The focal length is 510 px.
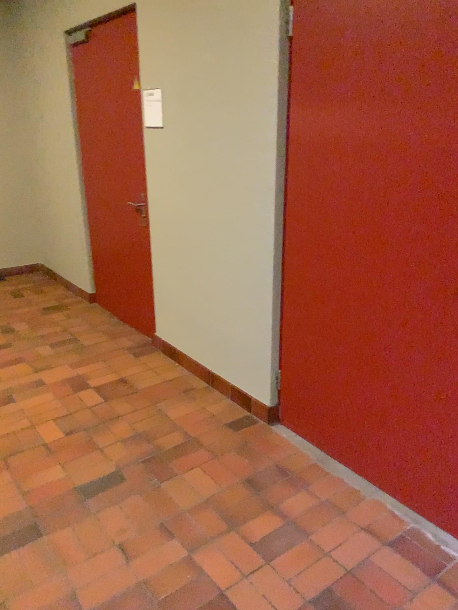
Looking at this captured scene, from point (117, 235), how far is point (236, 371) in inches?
65.1

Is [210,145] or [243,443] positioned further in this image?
[210,145]

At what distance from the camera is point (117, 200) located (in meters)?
3.84

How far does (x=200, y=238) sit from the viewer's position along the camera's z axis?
295 cm

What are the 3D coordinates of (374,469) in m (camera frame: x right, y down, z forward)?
(0.63, 0.74, 2.19)

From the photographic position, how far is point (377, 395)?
2.12 metres

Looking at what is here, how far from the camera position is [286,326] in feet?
8.19

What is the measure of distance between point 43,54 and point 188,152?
244 centimetres

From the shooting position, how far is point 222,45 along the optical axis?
2461 mm

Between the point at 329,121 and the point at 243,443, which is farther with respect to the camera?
the point at 243,443

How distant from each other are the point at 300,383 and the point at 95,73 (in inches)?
110

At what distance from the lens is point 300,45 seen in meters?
2.07

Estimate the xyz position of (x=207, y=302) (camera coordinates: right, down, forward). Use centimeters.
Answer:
(-12, 3, 302)

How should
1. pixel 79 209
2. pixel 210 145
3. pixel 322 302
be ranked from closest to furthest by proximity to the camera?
pixel 322 302, pixel 210 145, pixel 79 209

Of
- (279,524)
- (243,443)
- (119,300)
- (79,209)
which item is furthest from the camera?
(79,209)

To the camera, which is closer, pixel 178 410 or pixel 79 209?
pixel 178 410

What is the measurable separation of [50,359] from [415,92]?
2.76 meters

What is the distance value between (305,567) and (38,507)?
1099 millimetres

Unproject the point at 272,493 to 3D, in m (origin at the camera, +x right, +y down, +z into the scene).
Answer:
(0.19, 0.84, 2.18)

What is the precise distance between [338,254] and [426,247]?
424 mm

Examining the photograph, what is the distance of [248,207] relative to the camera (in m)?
2.53

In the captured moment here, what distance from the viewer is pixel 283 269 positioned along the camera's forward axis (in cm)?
243

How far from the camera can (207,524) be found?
6.58 feet
